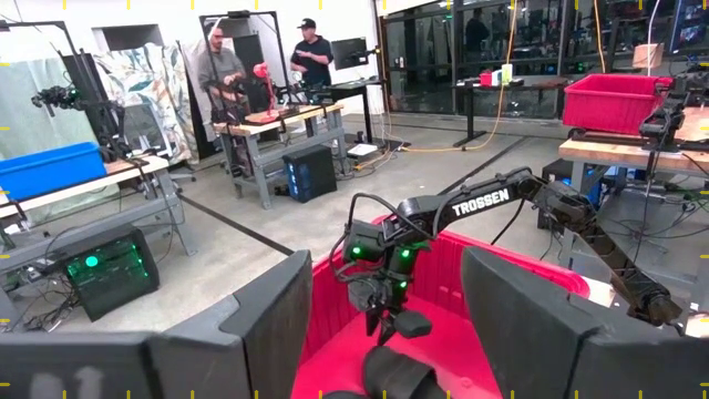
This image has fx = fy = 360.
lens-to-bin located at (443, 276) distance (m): 0.82
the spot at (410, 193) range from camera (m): 3.60
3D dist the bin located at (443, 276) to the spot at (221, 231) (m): 3.03
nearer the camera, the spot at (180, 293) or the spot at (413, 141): spot at (180, 293)
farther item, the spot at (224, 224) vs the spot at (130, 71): spot at (130, 71)
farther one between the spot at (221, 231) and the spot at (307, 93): spot at (307, 93)
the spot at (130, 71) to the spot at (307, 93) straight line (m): 2.48
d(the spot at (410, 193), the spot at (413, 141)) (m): 1.70
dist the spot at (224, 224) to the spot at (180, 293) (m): 1.07
